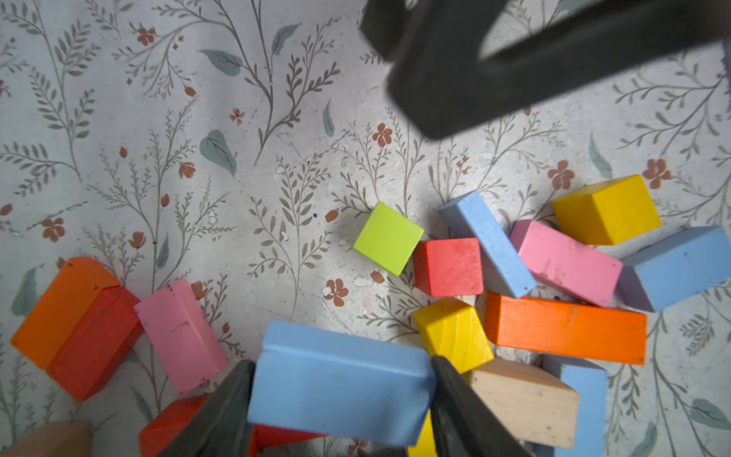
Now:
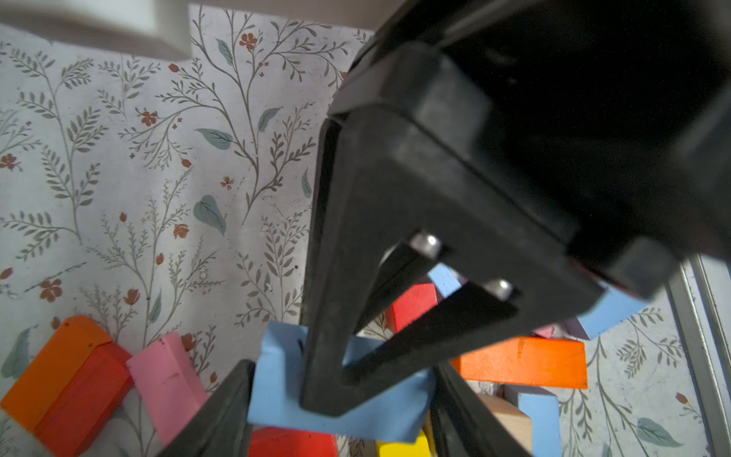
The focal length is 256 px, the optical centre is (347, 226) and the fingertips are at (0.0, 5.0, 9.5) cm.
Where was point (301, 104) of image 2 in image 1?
[323, 20]
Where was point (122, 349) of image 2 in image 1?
[130, 293]
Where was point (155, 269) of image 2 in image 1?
[161, 211]
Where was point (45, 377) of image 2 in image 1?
[52, 318]
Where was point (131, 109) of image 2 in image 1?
[124, 25]
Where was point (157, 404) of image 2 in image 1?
[168, 352]
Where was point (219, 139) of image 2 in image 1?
[227, 63]
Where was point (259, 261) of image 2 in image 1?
[274, 207]
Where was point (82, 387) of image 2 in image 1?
[90, 330]
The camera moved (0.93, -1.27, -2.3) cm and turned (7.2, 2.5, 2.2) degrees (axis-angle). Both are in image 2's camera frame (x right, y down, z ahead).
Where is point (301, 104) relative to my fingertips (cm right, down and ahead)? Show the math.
Same point in image 1: (323, 20)
Lens distortion: small
With the camera's turn undone = (323, 20) rotated by (-7.2, -2.5, -2.2) degrees = (308, 69)
Shift in y = 69 - 104 = -35 px
Pixels from centre = 69 - 226 = -157 px
Depth = (focal length * move down - pixels from centre * move ahead) / shift = (256 * (-1.27) - (-157) * (-2.3)) / (-35) = (-325.12 - 361.1) / (-35) = -686.22 / (-35) = 19.6 cm
Right of the camera ≈ -3.5 cm
Down from the camera ≈ -8.8 cm
From the fingertips = (right, down, depth) - fingertips = (-3.5, -8.8, 19.6) - (0.0, 5.0, 9.5) = (-3.5, -13.8, 10.1) cm
Would the fingertips close on that exact spot? no
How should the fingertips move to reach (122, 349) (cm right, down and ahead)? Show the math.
Same point in image 1: (130, 293)
Lens distortion: small
With the camera's turn undone = (130, 293) rotated by (-7.2, -2.5, -2.2) degrees = (103, 342)
Shift in x = 103 - 122 = -19 px
Pixels from centre = 103 - 347 = -244 px
Depth = (focal length * move right - pixels from centre * move ahead) / shift = (256 * 0.93 - (-244) * (-2.3)) / (-19) = (238.08 - 561.2) / (-19) = -323.12 / (-19) = 17.0 cm
Right of the camera ≈ -15.0 cm
Down from the camera ≈ 7.7 cm
From the fingertips = (right, down, depth) - fingertips = (-15.0, 7.7, 17.0) - (0.0, 5.0, 9.5) = (-15.0, 2.7, 7.5) cm
Would the fingertips close on that exact spot? no
